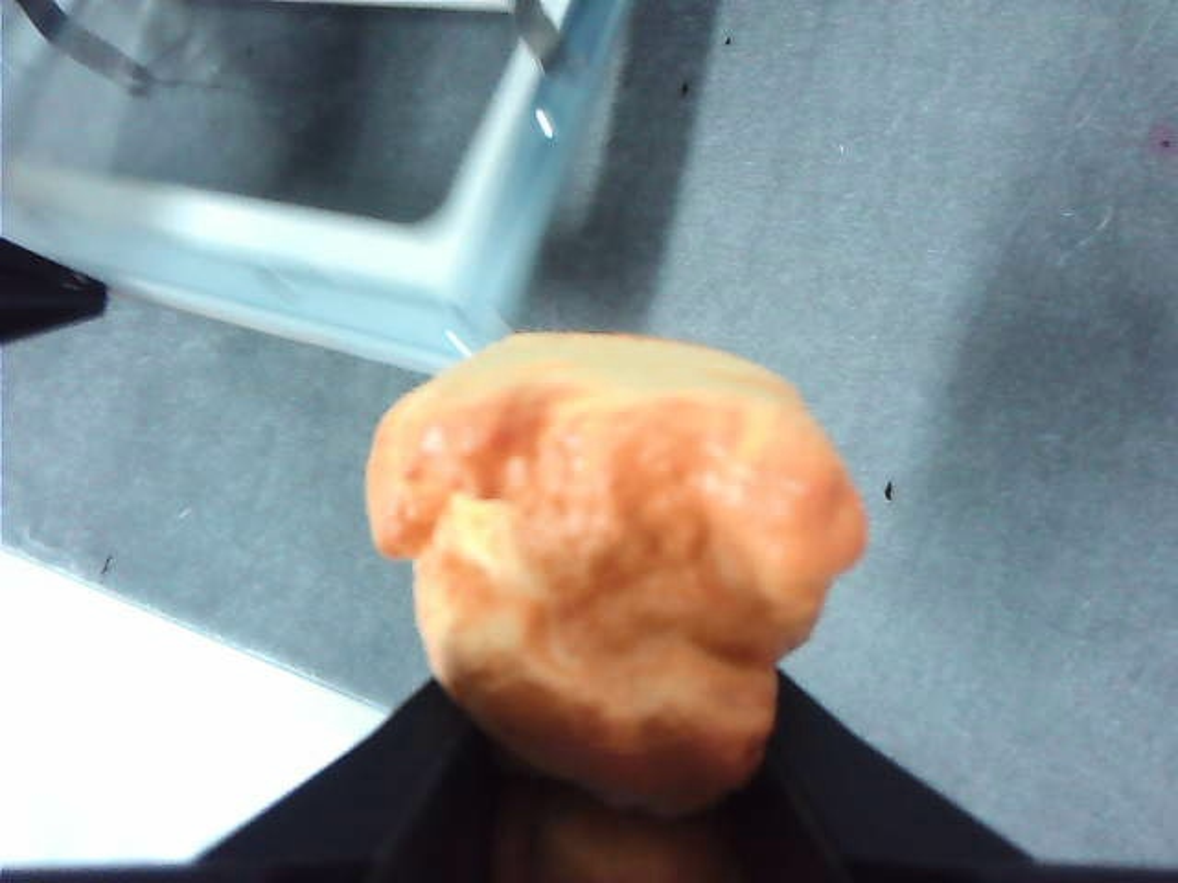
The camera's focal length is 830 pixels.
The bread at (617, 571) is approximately 0.046 metres in width.
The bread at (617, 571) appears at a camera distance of 0.074 metres.
